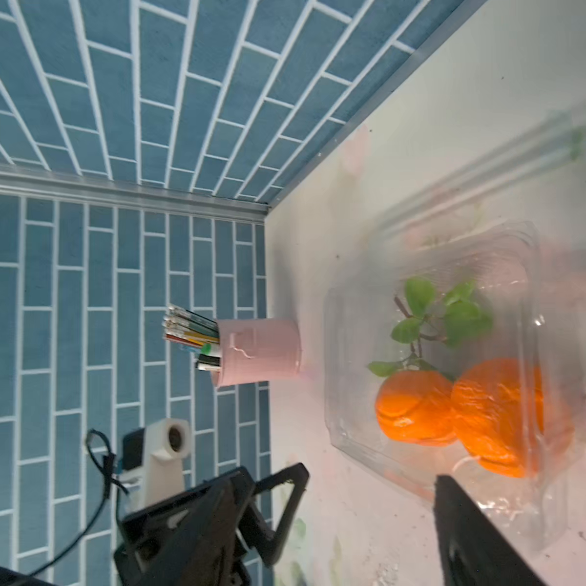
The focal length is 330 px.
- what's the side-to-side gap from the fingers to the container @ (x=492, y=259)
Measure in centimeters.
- right by 11.2 cm
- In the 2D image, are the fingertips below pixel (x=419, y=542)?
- no
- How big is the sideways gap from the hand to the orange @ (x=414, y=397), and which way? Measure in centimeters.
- right by 5.6 cm
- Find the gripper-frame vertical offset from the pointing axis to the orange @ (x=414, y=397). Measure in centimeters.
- down by 5.7 cm
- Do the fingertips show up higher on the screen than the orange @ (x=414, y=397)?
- no
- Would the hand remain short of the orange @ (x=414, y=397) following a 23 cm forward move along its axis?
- no
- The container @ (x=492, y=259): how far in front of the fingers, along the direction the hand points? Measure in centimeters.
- 15.2 cm
